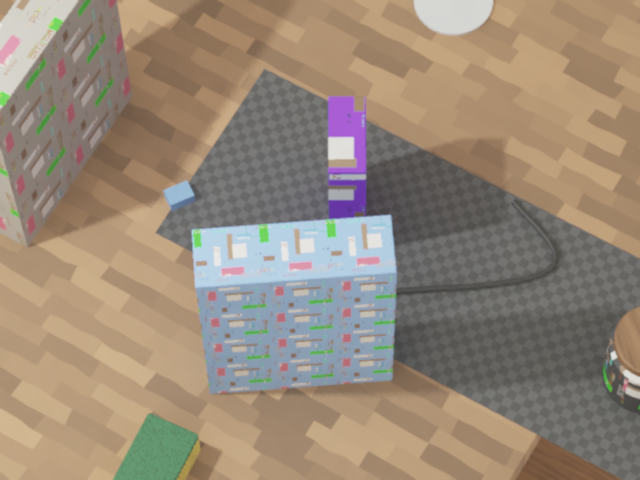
how far is the spot at (x=503, y=333) from the block at (x=179, y=195) in real life
Tell me briefly. -> The real-world distance between the block at (x=179, y=195) and the spot at (x=503, y=333) is approximately 0.37 metres.
What is the depth value of the box at (x=296, y=303)? Tell me briefly. -> The box at (x=296, y=303) lies at roughly 2.38 metres from the camera.
What's the distance to the block at (x=179, y=195) from the camera position? Tell me briefly. -> Along the camera's viewing axis, the block at (x=179, y=195) is 2.65 metres out.
Is the spot at (x=64, y=7) nearer than 6 metres to the camera or not? -> yep
the depth at the spot at (x=470, y=1)? Tell me briefly. -> The spot at (x=470, y=1) appears at a camera distance of 2.75 metres.
Roughly how far is the spot at (x=470, y=1) from the box at (x=296, y=303) in the actual scene? Tell me briefly. -> The distance separating the spot at (x=470, y=1) and the box at (x=296, y=303) is roughly 0.53 metres.
